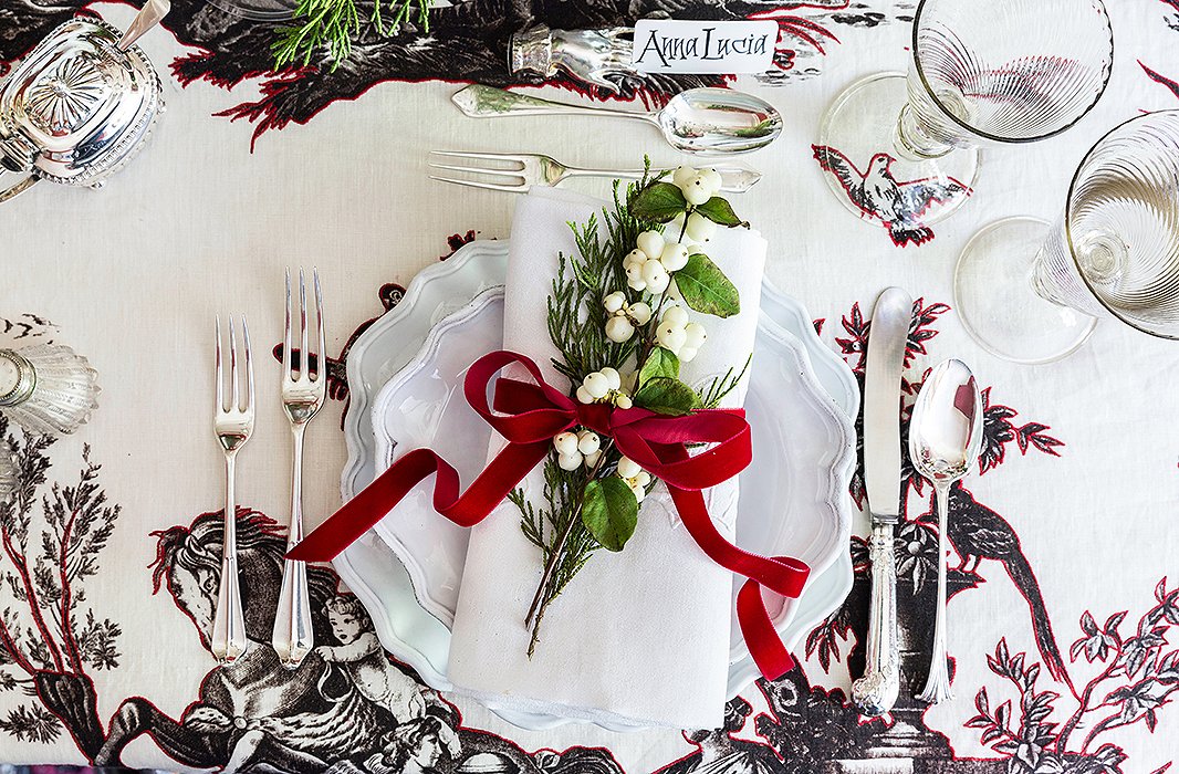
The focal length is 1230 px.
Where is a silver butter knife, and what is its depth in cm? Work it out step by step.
Location: (883, 497)
Edges: (876, 715), (890, 288)
Span in the image = sqrt((890 - 876)^2 + (715 - 288)^2) = 427 px
Physical span ≈ 22.9 cm
Depth = focal length * physical span / span in the image = 1230 * 22.9 / 427 = 66.0 cm
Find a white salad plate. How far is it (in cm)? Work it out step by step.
Location: (438, 418)
Edges: (350, 447), (852, 468)
Span in the image = sqrt((852 - 350)^2 + (468 - 447)^2) = 502 px
Physical span ≈ 26.1 cm
Depth = focal length * physical span / span in the image = 1230 * 26.1 / 502 = 64.0 cm
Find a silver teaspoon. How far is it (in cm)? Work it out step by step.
Location: (942, 468)
Edges: (935, 701), (951, 359)
Span in the image = sqrt((951 - 935)^2 + (701 - 359)^2) = 342 px
Physical span ≈ 18.5 cm
Depth = focal length * physical span / span in the image = 1230 * 18.5 / 342 = 66.5 cm
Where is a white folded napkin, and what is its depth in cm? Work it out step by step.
Location: (628, 594)
Edges: (601, 202), (601, 721)
Span in the image = 721 - 202 = 519 px
Physical span ≈ 25.8 cm
Depth = focal length * physical span / span in the image = 1230 * 25.8 / 519 = 61.1 cm
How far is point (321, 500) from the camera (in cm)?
65.8
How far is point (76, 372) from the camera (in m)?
0.653
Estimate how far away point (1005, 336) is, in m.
0.679
